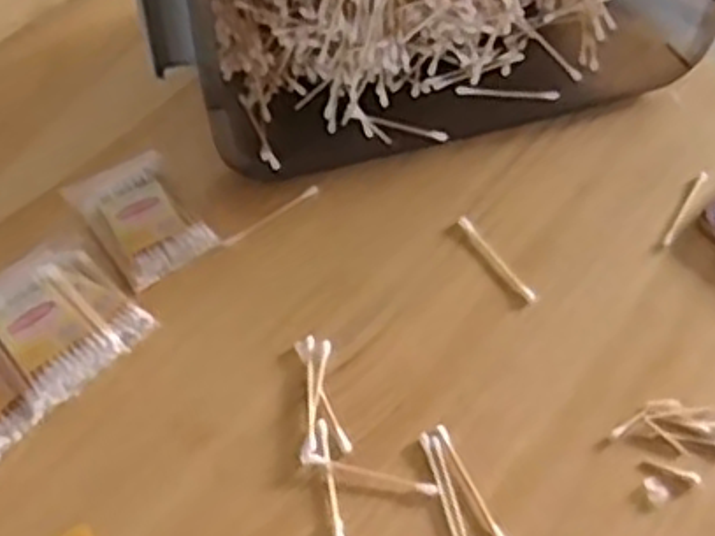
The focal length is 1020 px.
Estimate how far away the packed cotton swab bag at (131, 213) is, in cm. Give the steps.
Edges: (104, 169), (177, 269)
True size: about 7.8 cm
Size in pixels = sqrt((177 - 104)^2 + (269 - 169)^2) = 124 px
Distance from the camera = focal length * true size / size in pixels = 1020 * 7.8 / 124 = 64.2 cm
